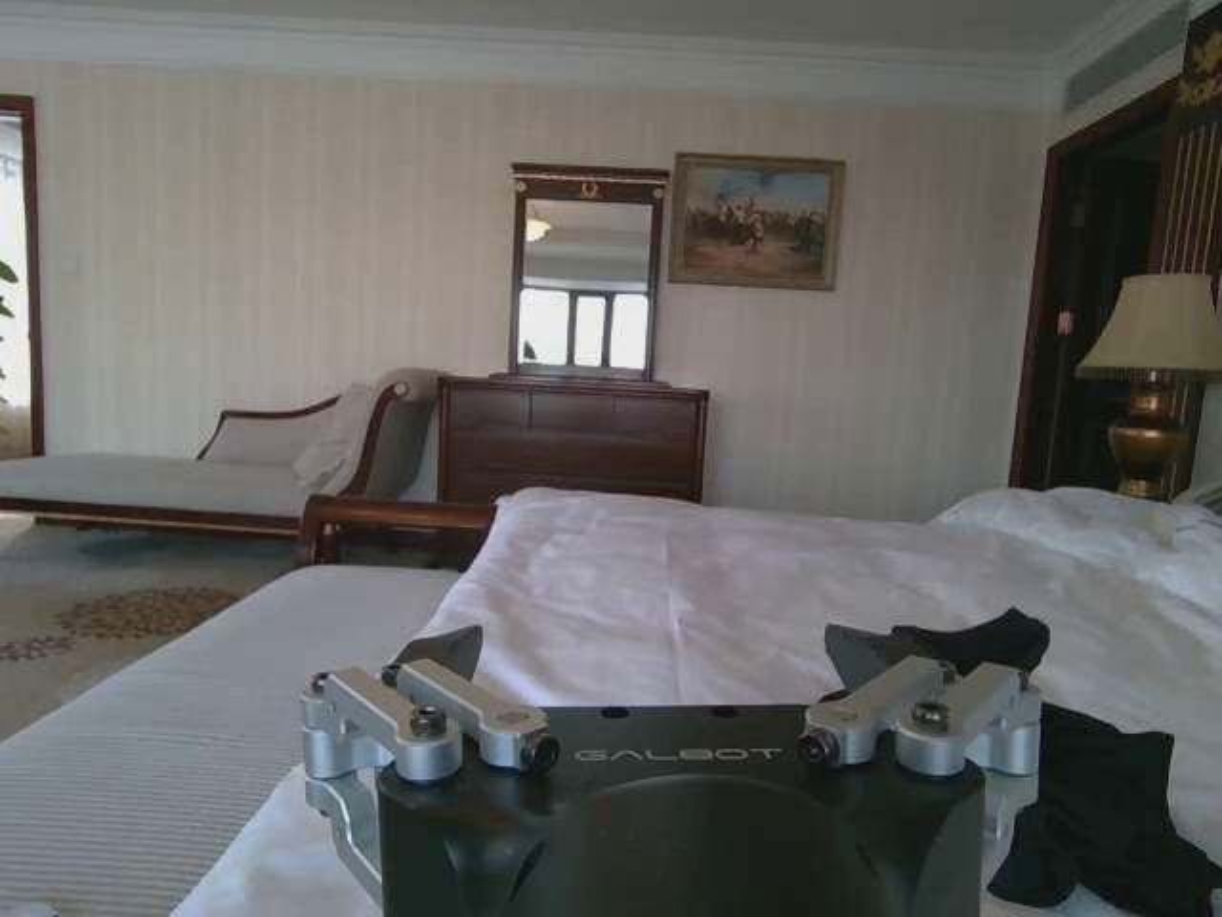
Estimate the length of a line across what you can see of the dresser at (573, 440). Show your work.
True span: about 112.5 cm
Endpoints: (440, 440), (703, 440)
Apparent span = 703 - 440 = 263 px
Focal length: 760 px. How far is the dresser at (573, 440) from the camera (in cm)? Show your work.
Distance from the camera = focal length * true span / apparent span = 760 * 112.5 / 263 = 325.1 cm
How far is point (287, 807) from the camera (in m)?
0.476
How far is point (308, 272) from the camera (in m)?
3.621
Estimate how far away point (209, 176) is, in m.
3.572
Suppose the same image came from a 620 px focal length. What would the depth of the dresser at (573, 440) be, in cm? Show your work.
Distance from the camera = focal length * true span / apparent span = 620 * 112.5 / 263 = 265.2 cm
